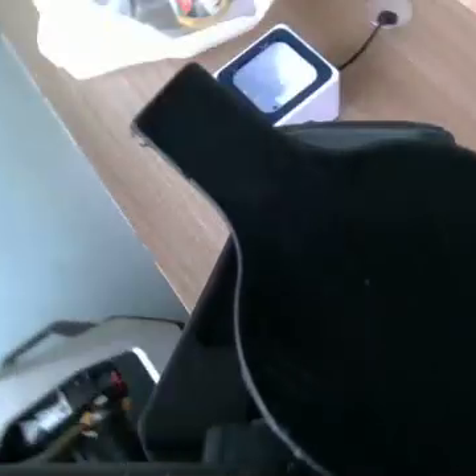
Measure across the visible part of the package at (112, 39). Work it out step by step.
Physical span: about 22.4 cm
Endpoints: (37, 39), (228, 39)
Span in the image = 228 - 37 = 191 px
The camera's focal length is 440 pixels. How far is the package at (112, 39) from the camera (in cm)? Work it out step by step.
Depth = focal length * physical span / span in the image = 440 * 22.4 / 191 = 51.6 cm
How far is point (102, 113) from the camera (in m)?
0.479
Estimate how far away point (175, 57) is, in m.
0.488
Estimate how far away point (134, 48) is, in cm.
47.6
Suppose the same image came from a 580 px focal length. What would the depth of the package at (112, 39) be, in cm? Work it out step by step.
Depth = focal length * physical span / span in the image = 580 * 22.4 / 191 = 68.0 cm
